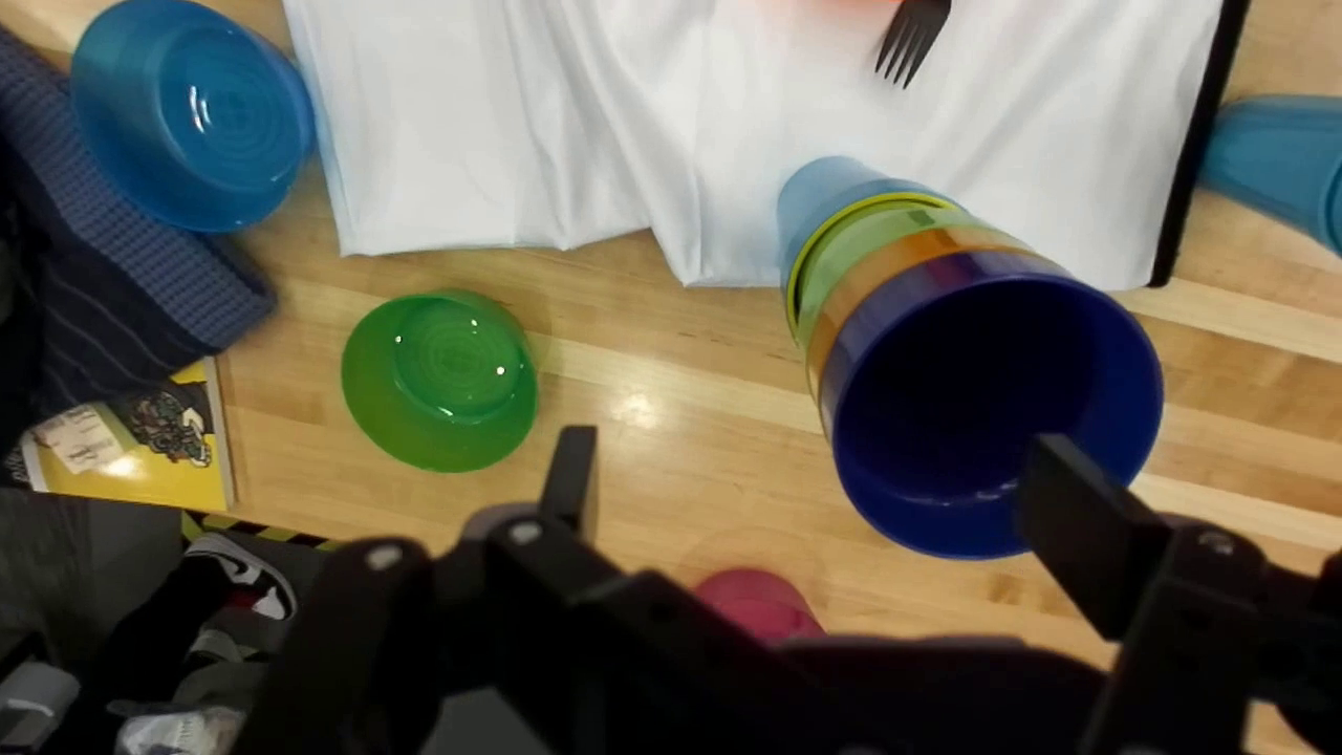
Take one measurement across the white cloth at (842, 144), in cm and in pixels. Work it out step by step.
Physical size ≈ 48.8 cm
Edge pixels: (321, 144), (1183, 144)
Size in pixels = 1183 − 321 = 862 px
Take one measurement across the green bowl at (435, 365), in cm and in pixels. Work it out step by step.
Physical size ≈ 11.5 cm
Edge pixels: (427, 293), (451, 472)
Size in pixels = √((451 − 427)² + (472 − 293)²) = 181 px
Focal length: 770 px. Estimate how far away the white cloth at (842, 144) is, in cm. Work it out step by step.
Distance = focal length × physical size / size in pixels = 770 × 48.8 / 862 = 43.6 cm
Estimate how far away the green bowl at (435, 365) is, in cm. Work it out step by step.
Distance = focal length × physical size / size in pixels = 770 × 11.5 / 181 = 48.9 cm
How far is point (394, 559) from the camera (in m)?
0.104
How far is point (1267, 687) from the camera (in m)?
0.113
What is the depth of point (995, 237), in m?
0.233
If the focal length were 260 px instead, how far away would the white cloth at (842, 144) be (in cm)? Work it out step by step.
Distance = focal length × physical size / size in pixels = 260 × 48.8 / 862 = 14.7 cm
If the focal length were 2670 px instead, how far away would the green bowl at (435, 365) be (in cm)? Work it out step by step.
Distance = focal length × physical size / size in pixels = 2670 × 11.5 / 181 = 169.6 cm
